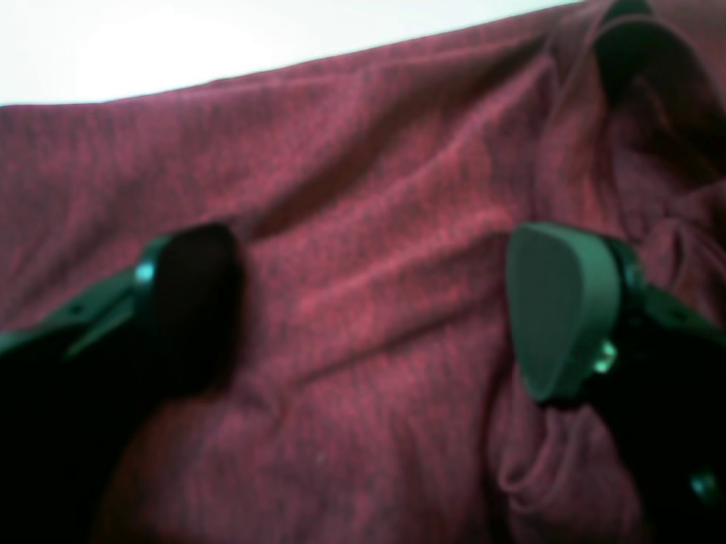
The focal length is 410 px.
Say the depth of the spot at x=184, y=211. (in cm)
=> 10.7 centimetres
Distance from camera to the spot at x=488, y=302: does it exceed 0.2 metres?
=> No
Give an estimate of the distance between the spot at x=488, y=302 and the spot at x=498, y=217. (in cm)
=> 2.2 centimetres
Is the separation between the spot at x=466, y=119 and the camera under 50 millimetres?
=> No
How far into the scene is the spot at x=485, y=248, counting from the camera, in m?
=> 0.105 metres
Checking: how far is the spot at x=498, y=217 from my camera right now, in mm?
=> 106 millimetres
